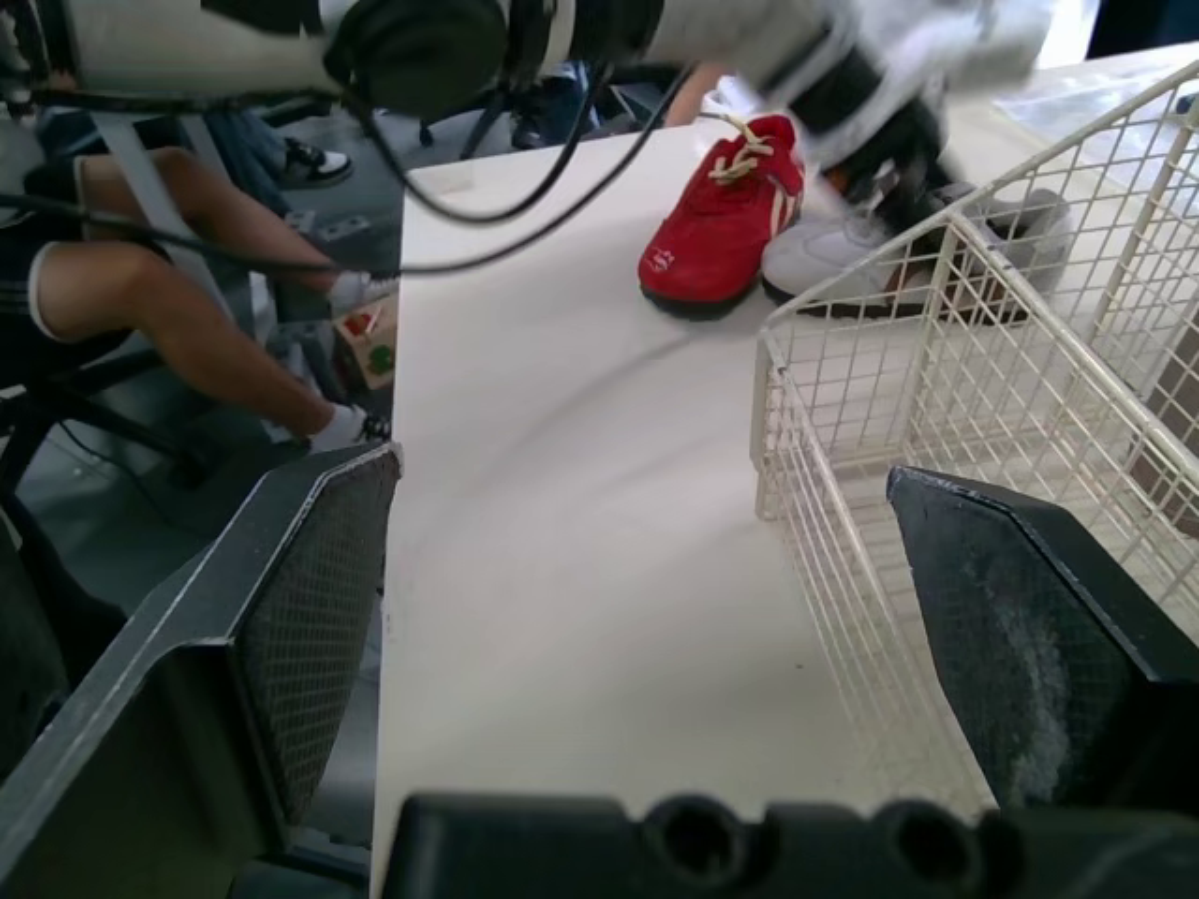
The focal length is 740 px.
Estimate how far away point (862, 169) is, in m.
0.37
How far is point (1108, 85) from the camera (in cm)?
54.0
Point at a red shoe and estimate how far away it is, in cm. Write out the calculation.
Pixel: (742, 195)
Edges: (686, 189), (766, 240)
Span in pixels = √((766 - 686)² + (240 - 189)²) = 95 px
Actual span ≈ 5.9 cm
Depth = focal length · actual span / span in pixels = 740 · 5.9 / 95 = 46.0 cm
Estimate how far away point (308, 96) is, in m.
0.30
